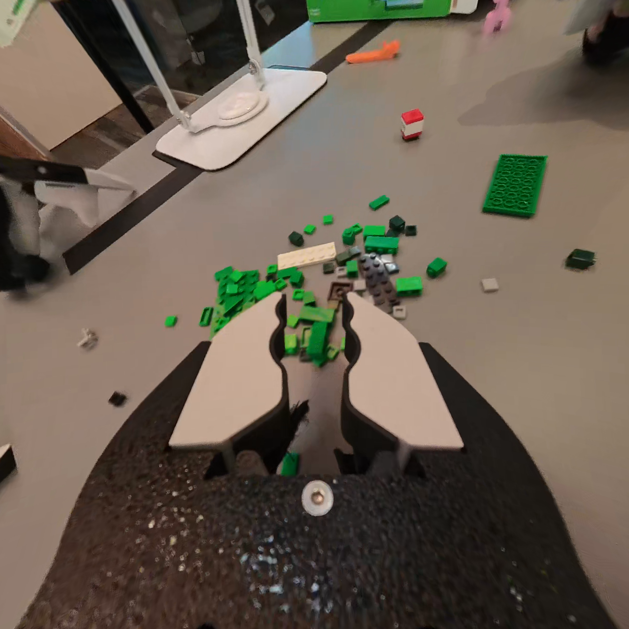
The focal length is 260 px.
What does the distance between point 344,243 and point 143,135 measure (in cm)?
293.4

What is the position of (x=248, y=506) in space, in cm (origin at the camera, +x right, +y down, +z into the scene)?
(-1.2, 3.5, 4.8)

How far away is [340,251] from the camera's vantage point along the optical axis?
0.705ft

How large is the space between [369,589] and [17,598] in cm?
23.3

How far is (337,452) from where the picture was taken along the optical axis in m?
0.145

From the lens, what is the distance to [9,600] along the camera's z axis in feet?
0.480

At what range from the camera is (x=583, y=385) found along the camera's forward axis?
0.135m

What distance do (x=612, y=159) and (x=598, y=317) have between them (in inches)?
5.61

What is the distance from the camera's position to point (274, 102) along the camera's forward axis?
36.2cm

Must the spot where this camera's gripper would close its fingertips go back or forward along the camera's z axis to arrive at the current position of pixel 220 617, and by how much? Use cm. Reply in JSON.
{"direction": "back", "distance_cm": 10.7}

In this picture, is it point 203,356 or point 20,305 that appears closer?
point 203,356

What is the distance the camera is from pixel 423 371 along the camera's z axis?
83mm

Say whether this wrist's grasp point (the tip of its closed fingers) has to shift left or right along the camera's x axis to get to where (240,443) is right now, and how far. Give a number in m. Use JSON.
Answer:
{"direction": "left", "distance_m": 0.018}

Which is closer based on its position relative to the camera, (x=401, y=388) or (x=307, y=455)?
(x=401, y=388)

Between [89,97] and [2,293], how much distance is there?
3.668 meters

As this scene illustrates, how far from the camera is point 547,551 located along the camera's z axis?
46 mm

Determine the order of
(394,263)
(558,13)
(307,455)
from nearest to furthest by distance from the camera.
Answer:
(307,455) < (394,263) < (558,13)

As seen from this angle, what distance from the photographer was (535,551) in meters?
0.046

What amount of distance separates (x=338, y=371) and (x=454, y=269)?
0.353 ft

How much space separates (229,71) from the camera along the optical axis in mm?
2373

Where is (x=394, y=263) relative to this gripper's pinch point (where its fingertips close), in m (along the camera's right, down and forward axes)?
(0.058, -0.028, 0.049)

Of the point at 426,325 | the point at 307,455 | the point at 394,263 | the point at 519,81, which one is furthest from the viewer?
the point at 519,81

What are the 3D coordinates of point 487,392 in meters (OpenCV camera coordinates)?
(0.094, 0.042, 0.143)

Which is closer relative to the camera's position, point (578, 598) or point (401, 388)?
point (578, 598)

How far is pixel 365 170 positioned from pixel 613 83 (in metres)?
0.231

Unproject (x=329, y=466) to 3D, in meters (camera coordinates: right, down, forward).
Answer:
(0.008, 0.083, 0.143)

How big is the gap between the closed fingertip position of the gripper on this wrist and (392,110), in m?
0.281
